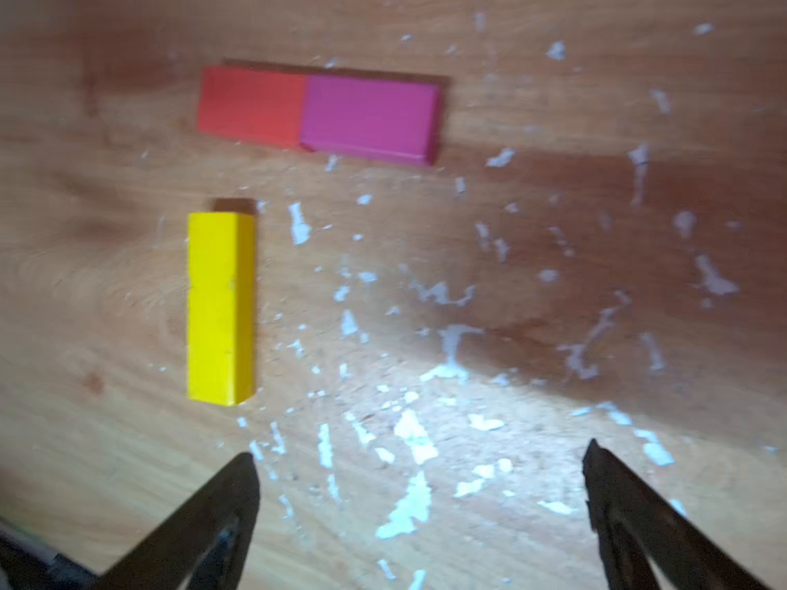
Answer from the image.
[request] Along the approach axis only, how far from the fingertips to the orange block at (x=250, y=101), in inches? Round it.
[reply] 5 inches
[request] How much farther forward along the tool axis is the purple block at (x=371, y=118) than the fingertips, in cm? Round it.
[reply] 10 centimetres
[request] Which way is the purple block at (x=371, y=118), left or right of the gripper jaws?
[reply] left
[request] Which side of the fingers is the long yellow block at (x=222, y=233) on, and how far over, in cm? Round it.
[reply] 10 centimetres left
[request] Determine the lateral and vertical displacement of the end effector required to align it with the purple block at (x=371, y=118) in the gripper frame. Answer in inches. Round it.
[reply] 1 inch left, then 3 inches up
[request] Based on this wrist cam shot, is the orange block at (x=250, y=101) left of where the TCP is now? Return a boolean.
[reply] true
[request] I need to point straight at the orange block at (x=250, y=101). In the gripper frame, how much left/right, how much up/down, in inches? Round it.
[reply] 3 inches left / 3 inches up
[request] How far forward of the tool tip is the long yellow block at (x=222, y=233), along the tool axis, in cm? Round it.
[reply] 10 centimetres
